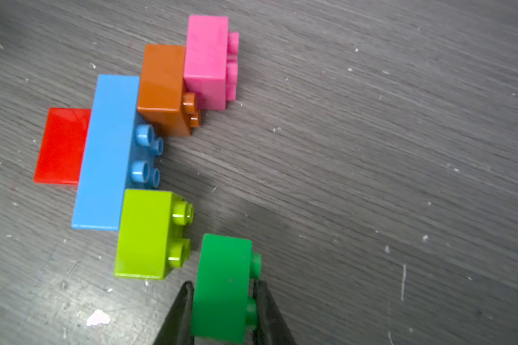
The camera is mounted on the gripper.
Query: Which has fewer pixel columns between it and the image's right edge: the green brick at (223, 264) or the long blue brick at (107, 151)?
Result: The green brick
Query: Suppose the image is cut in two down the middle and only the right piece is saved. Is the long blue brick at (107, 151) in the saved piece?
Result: No
